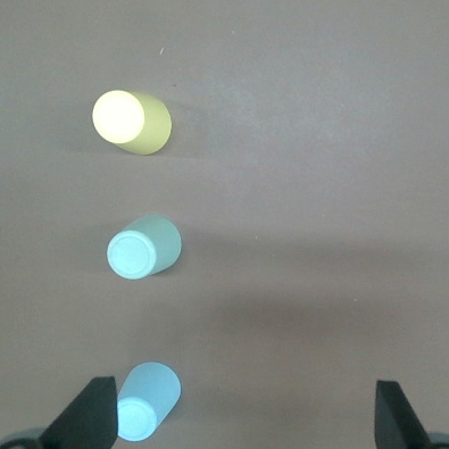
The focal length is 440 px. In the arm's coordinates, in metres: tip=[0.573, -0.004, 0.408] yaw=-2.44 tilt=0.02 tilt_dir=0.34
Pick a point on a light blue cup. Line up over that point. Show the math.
Light blue cup: at (146, 248)
Going straight down, the gripper lands at: (273, 242)
Gap right in the picture ≈ -0.140 m
Gap up in the picture ≈ 0.007 m
Picture right, in the arm's axes = (cos(yaw), sin(yaw)) = (cos(-2.44), sin(-2.44)) = (-0.764, -0.645)
Picture up, in the arm's axes = (-sin(yaw), cos(yaw)) = (0.645, -0.764)
Move = gap right × picture right + gap up × picture up = -0.140 × (-0.764, -0.645) + 0.007 × (0.645, -0.764) = (0.111, 0.085) m
New position = tip + move = (0.573, -0.004) + (0.111, 0.085) = (0.684, 0.081) m
Distance to move = √(0.111² + 0.085²) = 0.140 m
Lined up to begin with (within 0.02 m)? 0.140 ≥ 0.02, so no
